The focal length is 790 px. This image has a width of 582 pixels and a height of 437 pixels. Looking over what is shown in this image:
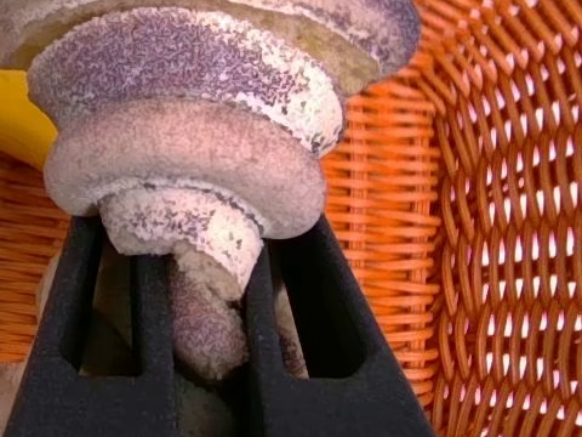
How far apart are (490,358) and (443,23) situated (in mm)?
103

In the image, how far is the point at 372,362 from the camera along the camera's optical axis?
3.20 inches

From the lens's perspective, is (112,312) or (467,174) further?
(467,174)

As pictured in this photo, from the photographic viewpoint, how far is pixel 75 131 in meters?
0.08

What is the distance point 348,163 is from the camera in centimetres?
26.5

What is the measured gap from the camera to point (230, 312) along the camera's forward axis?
0.09 meters

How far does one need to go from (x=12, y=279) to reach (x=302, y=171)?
153 mm

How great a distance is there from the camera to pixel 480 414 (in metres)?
0.25

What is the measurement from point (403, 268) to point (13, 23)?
0.650 feet

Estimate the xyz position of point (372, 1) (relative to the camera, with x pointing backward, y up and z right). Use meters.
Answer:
(-0.089, 0.024, 0.008)

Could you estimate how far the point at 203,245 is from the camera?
0.271 ft

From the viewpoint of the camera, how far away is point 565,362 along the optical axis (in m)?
0.24

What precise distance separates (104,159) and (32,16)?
0.73 inches

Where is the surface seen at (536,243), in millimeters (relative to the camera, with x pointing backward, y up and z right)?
(-251, -7, 69)

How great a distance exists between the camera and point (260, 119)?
0.278 feet

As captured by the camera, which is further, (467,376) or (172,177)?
(467,376)

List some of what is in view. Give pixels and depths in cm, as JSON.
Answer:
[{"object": "striped bread loaf", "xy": [194, 26], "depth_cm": 8.2}]
